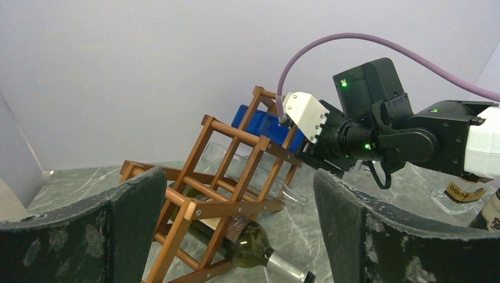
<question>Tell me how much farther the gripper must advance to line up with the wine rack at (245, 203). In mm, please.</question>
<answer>97 millimeters.</answer>
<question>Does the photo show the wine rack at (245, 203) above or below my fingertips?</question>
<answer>Below.</answer>
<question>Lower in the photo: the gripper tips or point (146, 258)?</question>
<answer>Point (146, 258).</answer>
